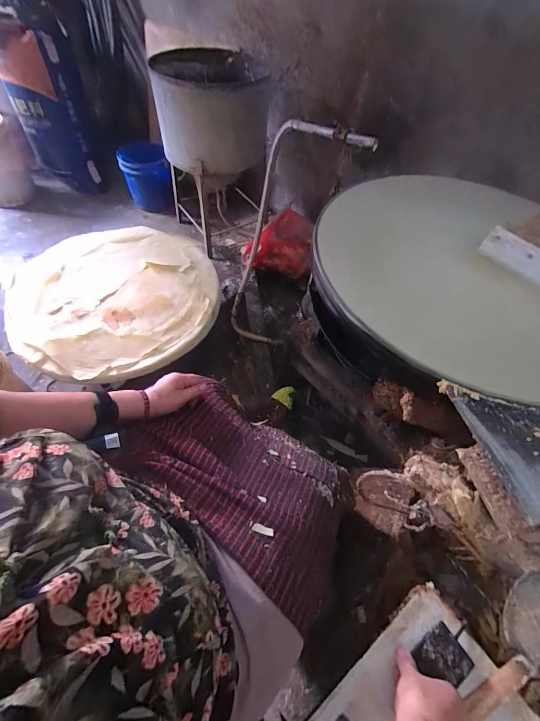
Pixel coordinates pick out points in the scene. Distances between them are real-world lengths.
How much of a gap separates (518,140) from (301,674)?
1.686 metres

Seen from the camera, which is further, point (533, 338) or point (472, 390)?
point (533, 338)

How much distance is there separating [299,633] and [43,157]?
279.4 cm

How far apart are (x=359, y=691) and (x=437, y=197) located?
104.0 centimetres

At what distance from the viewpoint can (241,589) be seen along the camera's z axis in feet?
1.396

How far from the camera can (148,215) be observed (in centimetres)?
192.7

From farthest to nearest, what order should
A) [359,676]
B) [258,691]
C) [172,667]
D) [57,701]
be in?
[359,676], [258,691], [172,667], [57,701]

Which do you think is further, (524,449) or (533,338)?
(533,338)

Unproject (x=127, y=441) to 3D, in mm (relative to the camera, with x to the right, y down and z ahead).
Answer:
(-248, 141, 542)

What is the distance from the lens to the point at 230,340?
153.0 cm

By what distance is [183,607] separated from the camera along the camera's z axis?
10.40 inches

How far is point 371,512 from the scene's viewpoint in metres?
0.905

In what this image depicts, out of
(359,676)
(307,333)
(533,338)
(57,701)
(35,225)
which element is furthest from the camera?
(35,225)

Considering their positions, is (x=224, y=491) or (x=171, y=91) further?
(x=171, y=91)

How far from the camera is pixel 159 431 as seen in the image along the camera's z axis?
0.594 metres

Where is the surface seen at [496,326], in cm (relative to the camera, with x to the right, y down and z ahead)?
(54.8, -8.2, 74.9)

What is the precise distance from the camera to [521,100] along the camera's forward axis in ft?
3.278

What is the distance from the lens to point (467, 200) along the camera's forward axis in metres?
0.801

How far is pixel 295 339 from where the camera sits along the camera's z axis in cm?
104.4

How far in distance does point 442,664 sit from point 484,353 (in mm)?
635

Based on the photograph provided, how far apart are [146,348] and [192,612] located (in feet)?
2.772

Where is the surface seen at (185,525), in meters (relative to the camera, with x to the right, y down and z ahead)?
(-0.118, 0.230, 0.433)

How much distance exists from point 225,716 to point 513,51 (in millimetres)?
1674
